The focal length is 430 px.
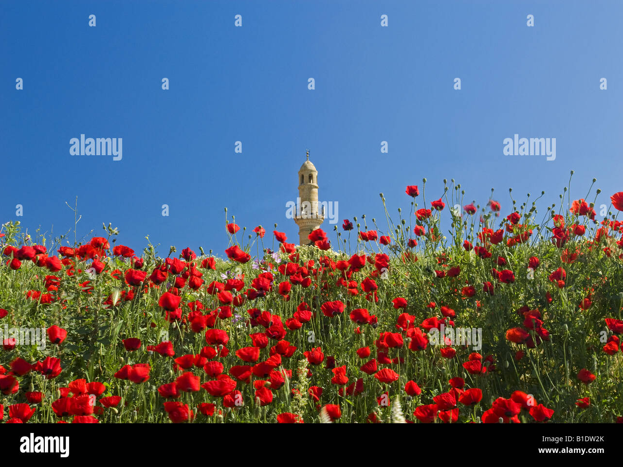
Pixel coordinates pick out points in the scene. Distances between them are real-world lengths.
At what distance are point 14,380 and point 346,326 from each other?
2.21 metres

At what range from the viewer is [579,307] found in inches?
117

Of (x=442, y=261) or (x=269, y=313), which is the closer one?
(x=269, y=313)

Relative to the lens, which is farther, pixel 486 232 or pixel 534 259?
pixel 486 232

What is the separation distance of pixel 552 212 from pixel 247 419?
3654mm

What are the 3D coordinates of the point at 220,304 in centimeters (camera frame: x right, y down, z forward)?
(-81, 63, 383)

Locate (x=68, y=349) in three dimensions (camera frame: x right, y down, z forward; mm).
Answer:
(-1450, 691, 2576)

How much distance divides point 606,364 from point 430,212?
6.67ft

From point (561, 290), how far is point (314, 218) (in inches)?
1772

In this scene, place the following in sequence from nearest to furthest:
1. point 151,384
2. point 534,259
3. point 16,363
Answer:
1. point 16,363
2. point 151,384
3. point 534,259

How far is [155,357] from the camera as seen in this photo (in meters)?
2.86

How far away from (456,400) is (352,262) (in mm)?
1691

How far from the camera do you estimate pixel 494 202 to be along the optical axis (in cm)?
426

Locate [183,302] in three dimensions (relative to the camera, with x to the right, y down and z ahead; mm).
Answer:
(-1110, 601, 3730)

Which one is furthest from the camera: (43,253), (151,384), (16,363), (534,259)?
(43,253)

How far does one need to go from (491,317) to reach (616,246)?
1683mm

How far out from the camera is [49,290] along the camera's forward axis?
11.4 ft

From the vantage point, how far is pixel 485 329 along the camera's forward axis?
3.09m

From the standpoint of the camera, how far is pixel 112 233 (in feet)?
12.3

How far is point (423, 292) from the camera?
3723 millimetres

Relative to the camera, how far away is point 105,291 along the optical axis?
3250 millimetres

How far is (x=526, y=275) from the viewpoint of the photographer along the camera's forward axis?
343 centimetres

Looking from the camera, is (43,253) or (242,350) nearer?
(242,350)
